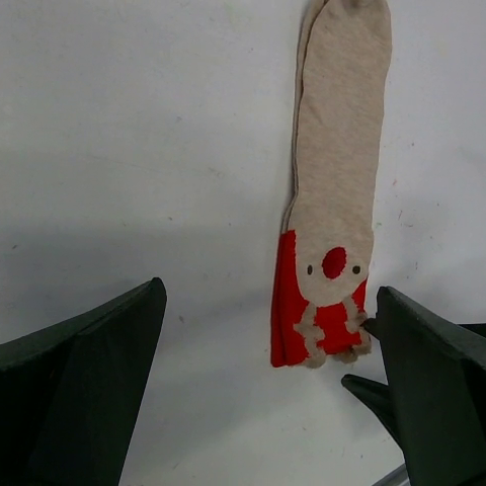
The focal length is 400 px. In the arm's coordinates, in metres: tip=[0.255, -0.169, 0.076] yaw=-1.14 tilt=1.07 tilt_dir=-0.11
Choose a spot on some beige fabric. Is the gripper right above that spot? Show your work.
Beige fabric: pixel (345, 37)
Going straight down, the gripper lands at: (182, 277)
Error right in the picture ≈ 0.103 m
Error up in the picture ≈ 0.147 m
Picture right, in the arm's axes = (cos(yaw), sin(yaw)) = (cos(-1.14), sin(-1.14)) = (0.418, -0.909)
Picture up, in the arm's axes = (-sin(yaw), cos(yaw)) = (0.909, 0.418)
Move = error right · picture right + error up · picture up = 0.103 · (0.418, -0.909) + 0.147 · (0.909, 0.418) = (0.177, -0.032) m
New position = tip + move = (0.255, -0.169) + (0.177, -0.032) = (0.432, -0.201) m
Length of the move = √(0.177² + (-0.032)²) = 0.180 m
Lined up (within 0.02 m)? 0.180 ≥ 0.02, so no
